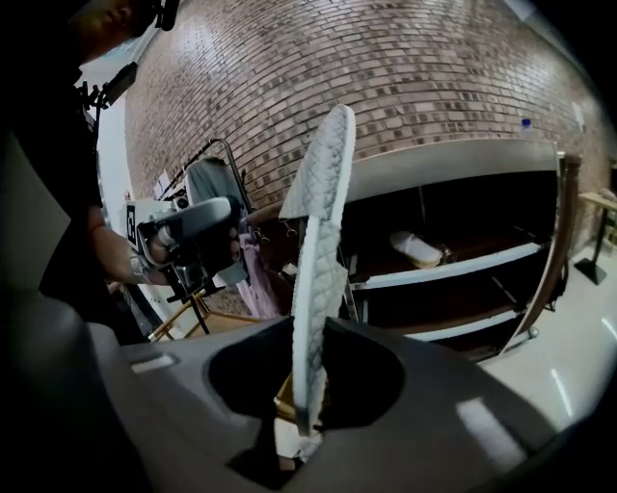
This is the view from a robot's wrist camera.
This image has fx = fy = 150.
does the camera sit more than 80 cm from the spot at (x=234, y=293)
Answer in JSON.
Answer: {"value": true}
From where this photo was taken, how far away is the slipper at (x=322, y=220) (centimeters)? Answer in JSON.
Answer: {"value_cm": 9.3}
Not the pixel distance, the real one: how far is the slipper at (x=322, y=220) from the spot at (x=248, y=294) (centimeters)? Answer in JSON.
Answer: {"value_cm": 78.1}
